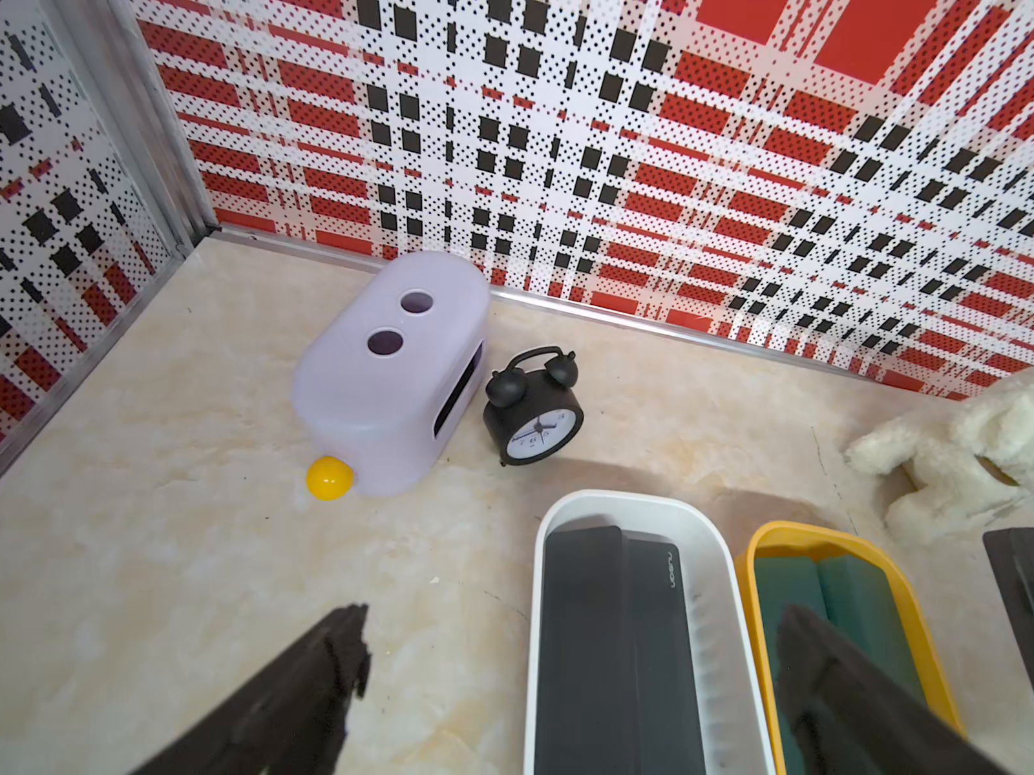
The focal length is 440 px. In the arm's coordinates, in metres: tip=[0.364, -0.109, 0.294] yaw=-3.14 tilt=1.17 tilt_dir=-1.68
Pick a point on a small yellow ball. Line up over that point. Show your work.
Small yellow ball: at (330, 477)
Spot straight below the gripper: (465, 720)
Gap right in the picture ≈ -0.120 m
Gap up in the picture ≈ 0.126 m
Picture right, in the arm's axes = (cos(yaw), sin(yaw)) = (cos(-3.14), sin(-3.14)) = (-1.000, -0.002)
Picture up, in the arm's axes = (-sin(yaw), cos(yaw)) = (0.002, -1.000)
Move = gap right × picture right + gap up × picture up = -0.120 × (-1.000, -0.002) + 0.126 × (0.002, -1.000) = (0.120, -0.126) m
Target = tip + move = (0.364, -0.109) + (0.120, -0.126) = (0.484, -0.235) m
Length of the move = √(0.120² + (-0.126)²) = 0.174 m
Lined up before moving (within 0.02 m)? 0.174 ≥ 0.02, so no
